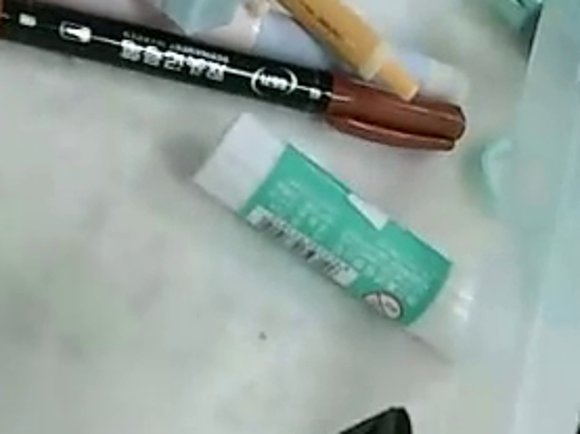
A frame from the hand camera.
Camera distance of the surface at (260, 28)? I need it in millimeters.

222 millimeters

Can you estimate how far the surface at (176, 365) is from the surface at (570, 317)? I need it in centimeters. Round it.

11 centimeters

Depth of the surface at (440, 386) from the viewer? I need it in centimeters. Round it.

22 centimeters

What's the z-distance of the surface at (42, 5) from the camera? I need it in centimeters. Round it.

21 centimeters

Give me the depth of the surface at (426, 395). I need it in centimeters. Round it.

22 centimeters

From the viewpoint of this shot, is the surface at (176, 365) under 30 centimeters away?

yes

